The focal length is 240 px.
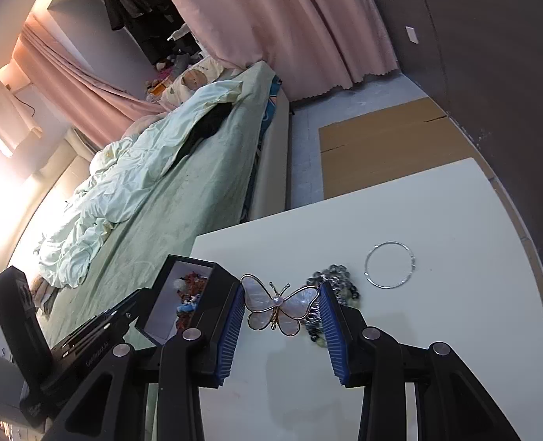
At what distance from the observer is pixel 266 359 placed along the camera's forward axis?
22.3cm

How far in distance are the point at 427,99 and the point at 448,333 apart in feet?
4.420

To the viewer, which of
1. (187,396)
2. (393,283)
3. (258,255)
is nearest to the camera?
(187,396)

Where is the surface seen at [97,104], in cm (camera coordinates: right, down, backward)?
(-158.1, -106.3, -157.0)

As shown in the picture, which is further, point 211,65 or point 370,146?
point 211,65

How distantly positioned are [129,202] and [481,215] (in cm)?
88.6

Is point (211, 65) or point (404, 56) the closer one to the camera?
point (404, 56)

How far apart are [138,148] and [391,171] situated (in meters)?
1.258

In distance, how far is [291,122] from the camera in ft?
5.051

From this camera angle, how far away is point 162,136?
1049 mm

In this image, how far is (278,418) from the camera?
0.173 m

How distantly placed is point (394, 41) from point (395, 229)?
61.03 inches

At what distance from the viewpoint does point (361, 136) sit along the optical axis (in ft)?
3.568

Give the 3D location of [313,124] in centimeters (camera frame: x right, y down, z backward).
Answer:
(25.4, -58.5, -138.0)

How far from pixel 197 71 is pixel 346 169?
134.6 cm

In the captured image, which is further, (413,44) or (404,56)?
(404,56)

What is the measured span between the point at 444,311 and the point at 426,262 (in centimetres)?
5.4

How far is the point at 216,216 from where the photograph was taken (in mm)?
515

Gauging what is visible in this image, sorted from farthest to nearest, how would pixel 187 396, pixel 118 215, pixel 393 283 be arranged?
pixel 118 215, pixel 393 283, pixel 187 396

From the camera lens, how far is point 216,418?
197 millimetres

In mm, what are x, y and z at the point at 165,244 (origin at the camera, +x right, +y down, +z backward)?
(-223, 48, -473)

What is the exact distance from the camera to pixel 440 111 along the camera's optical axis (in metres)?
0.900

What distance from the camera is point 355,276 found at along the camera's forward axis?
0.761 ft
